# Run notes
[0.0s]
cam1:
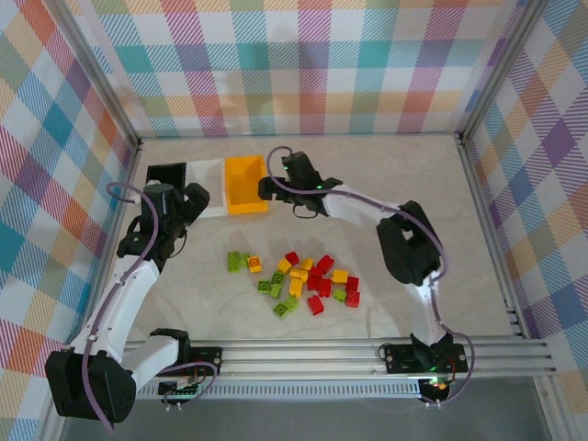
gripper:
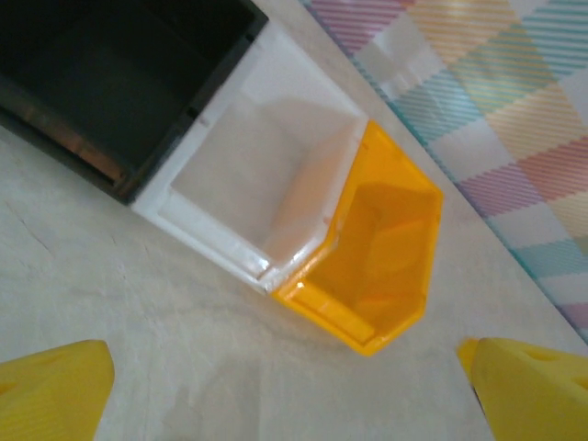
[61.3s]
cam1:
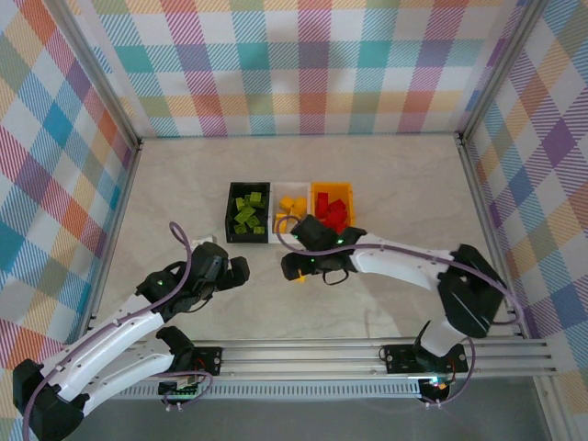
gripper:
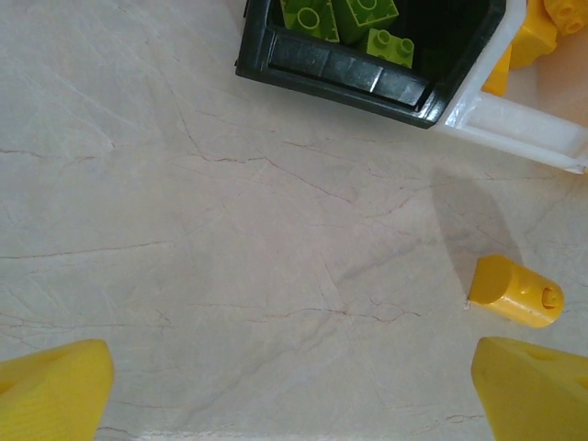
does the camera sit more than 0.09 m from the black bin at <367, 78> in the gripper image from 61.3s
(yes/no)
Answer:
Yes.
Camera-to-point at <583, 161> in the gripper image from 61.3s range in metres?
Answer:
0.236 m.
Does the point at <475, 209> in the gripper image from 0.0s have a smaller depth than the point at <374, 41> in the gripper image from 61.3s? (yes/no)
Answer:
No.
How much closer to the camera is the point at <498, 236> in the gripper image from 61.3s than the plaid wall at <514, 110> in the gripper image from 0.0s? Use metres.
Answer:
0.208 m.
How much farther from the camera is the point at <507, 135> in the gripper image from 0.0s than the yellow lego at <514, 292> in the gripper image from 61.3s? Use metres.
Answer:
0.274 m.
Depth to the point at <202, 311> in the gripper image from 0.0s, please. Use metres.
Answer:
0.282 m.
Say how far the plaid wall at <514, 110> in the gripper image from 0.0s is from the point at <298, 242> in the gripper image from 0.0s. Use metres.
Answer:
0.374 m.
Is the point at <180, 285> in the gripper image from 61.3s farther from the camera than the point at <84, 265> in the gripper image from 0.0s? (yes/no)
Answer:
No.
